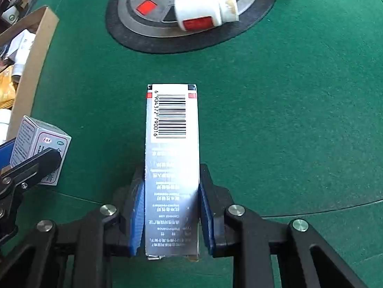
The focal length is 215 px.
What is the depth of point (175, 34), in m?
0.212
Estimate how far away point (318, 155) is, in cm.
13.1
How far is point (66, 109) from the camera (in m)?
0.232
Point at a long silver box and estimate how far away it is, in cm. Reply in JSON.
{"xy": [172, 155], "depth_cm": 10.5}
